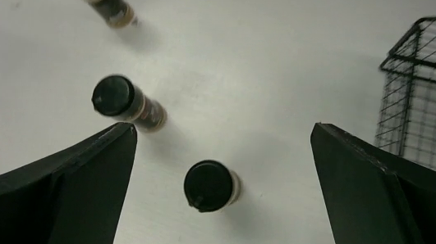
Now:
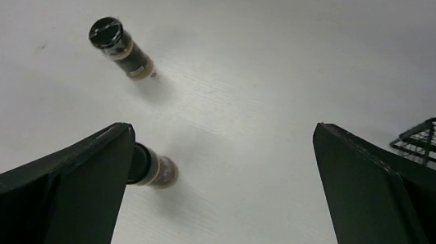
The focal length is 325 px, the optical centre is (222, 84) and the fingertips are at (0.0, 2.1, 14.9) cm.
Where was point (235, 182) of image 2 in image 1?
[226, 120]
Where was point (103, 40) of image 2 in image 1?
out of view
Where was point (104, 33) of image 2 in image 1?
out of view
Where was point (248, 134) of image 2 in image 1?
[237, 72]
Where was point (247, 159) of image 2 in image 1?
[237, 96]
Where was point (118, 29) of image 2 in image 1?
out of view
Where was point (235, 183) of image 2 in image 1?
[226, 121]
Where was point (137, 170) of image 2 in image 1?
[120, 101]
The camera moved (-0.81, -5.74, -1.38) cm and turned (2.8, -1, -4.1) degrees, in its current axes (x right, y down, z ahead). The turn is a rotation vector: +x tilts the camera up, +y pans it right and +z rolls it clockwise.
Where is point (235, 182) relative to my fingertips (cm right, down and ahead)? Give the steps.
Same point in image 1: (226, 120)
Lens distortion: small
Without the rotation = (226, 120) rotated by (-2.8, 1, 4.1) degrees = (229, 137)
Disparity in y = 137 - 182 = -45 px
Pixels from centre = 137 - 84 = 53 px
Depth = (focal length * move down - pixels from centre * move ahead) / disparity = (325 * (-5.74) - 53 * (-1.38)) / (-45) = (-1865.5 - (-73.14)) / (-45) = -1792.36 / (-45) = 39.8 cm
Right of the camera = (x - centre x) * depth / focal length = (235 - 222) * 39.8 / 325 = 1.6 cm
Down from the camera = (y - centre y) * depth / focal length = (182 - 84) * 39.8 / 325 = 12.0 cm
From the fingertips = (right, down, depth) - fingertips = (1.6, 12.0, 39.8) - (0.0, 2.1, 14.9) = (1.6, 9.9, 24.9) cm
Between the fingers? no
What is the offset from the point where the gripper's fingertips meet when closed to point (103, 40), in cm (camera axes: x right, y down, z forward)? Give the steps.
Same point in image 1: out of view, so can't triangulate
Estimated depth: about 36.3 cm
Right of the camera = (x - centre x) * depth / focal length = (103 - 222) * 36.3 / 325 = -13.3 cm
Down from the camera = (y - centre y) * depth / focal length = (40 - 84) * 36.3 / 325 = -4.9 cm
From the fingertips = (right, down, depth) - fingertips = (-13.3, -4.9, 36.3) - (0.0, 2.1, 14.9) = (-13.3, -7.0, 21.4) cm
Between the fingers? no
